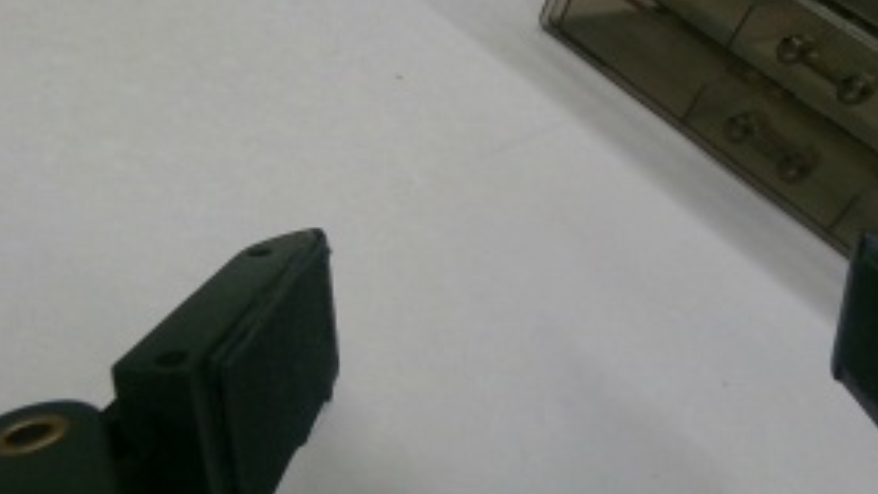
### Before the grasp: does the smoky plastic drawer located at (778, 144) fit within a 0.02 m grip aperture?
no

### How long is the smoky plastic drawer located at (778, 144), measured along its longest visible side, in m? Number only.
0.067

